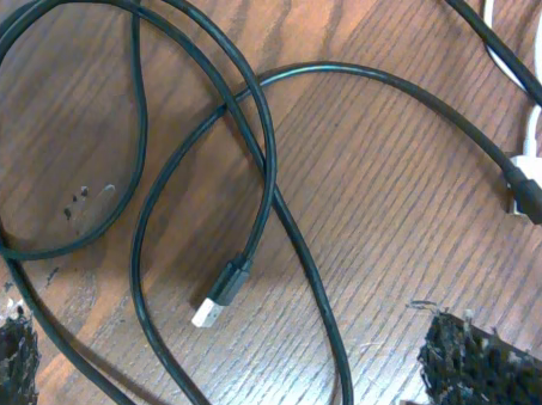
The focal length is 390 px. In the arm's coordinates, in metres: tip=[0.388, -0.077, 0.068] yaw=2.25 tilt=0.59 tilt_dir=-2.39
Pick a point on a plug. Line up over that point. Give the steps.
Plug: at (235, 274)
Where the gripper would land: (232, 320)
Error right in the picture ≈ 0.001 m
Error up in the picture ≈ 0.020 m
Picture right, in the arm's axes = (cos(yaw), sin(yaw)) = (cos(2.25), sin(2.25)) = (-0.628, 0.778)
Picture up, in the arm's axes = (-sin(yaw), cos(yaw)) = (-0.778, -0.628)
Move = error right × picture right + error up × picture up = 0.001 × (-0.628, 0.778) + 0.020 × (-0.778, -0.628) = (-0.016, -0.012) m
New position = tip + move = (0.388, -0.077) + (-0.016, -0.012) = (0.372, -0.089) m
Length of the move = √((-0.016)² + (-0.012)²) = 0.02000 m
Lined up before the move (within 0.02 m)? 0.02000 ≥ 0.02, so no
